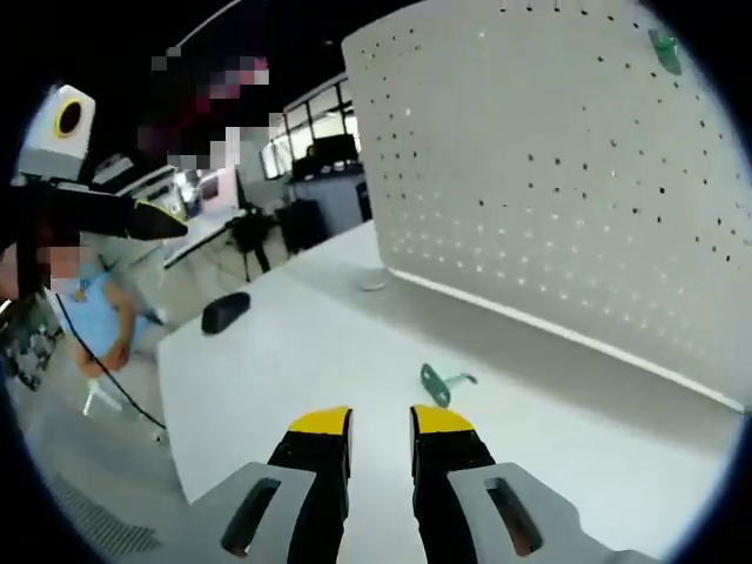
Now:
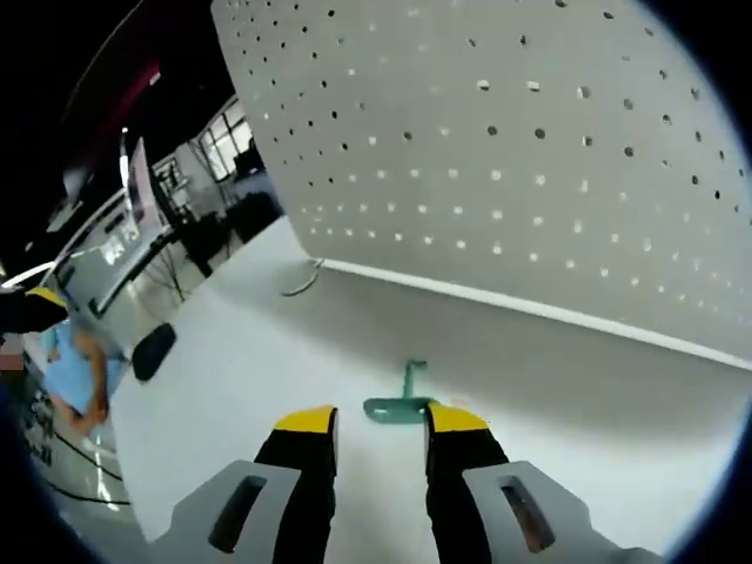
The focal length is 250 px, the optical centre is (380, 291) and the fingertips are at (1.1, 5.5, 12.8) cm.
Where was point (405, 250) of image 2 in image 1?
[463, 274]
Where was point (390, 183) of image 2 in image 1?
[463, 227]
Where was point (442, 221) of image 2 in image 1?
[494, 257]
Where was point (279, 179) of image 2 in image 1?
[378, 207]
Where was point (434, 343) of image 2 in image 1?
[481, 346]
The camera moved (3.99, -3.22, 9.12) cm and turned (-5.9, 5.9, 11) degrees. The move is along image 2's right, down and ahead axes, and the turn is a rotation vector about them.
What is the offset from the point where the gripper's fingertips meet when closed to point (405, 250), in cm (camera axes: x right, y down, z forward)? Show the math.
Match in image 1: (463, 274)
Lens distortion: too large to triangulate
Depth by eye: about 19.8 cm
Right of the camera = (x - centre x) * depth / focal length = (405 - 380) * 19.8 / 250 = 2.0 cm
Down from the camera = (y - centre y) * depth / focal length = (250 - 291) * 19.8 / 250 = -3.2 cm
From the fingertips = (right, down, depth) - fingertips = (2.0, -3.2, 19.8) - (1.1, 5.5, 12.8) = (0.9, -8.7, 7.0) cm
Between the fingers? no
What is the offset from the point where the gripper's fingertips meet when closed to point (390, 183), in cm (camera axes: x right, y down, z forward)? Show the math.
Match in image 1: (463, 227)
Lens distortion: too large to triangulate
Depth by eye: about 16.1 cm
Right of the camera: about 0.7 cm
Down from the camera: about -7.4 cm
From the fingertips = (right, down, depth) - fingertips = (0.7, -7.4, 16.1) - (1.1, 5.5, 12.8) = (-0.4, -12.9, 3.3) cm
Between the fingers? no
